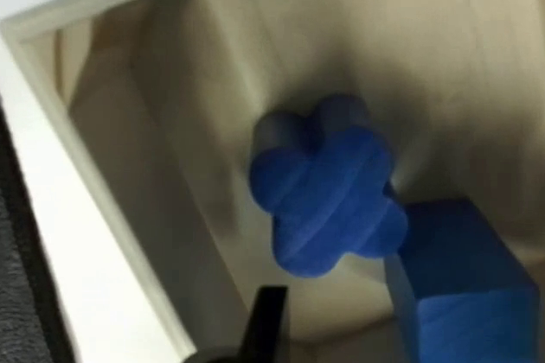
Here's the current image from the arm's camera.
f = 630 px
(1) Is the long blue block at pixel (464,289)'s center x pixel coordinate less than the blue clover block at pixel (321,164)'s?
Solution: no
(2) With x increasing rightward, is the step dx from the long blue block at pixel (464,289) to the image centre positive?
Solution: no
